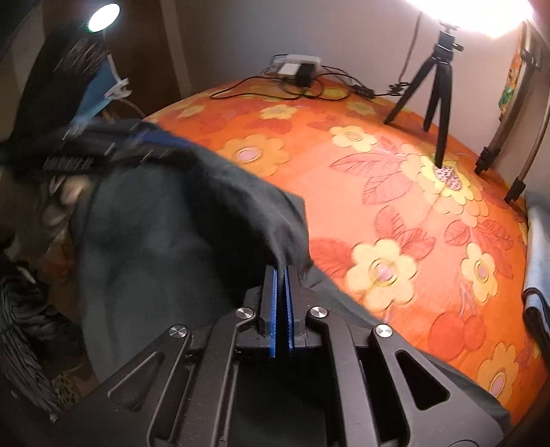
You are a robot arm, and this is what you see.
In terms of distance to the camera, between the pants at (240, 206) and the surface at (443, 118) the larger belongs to the surface at (443, 118).
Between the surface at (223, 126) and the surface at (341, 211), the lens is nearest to the surface at (341, 211).
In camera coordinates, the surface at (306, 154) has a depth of 0.260 meters.
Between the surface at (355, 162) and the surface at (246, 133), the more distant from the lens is the surface at (246, 133).
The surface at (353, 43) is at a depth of 0.316 meters.
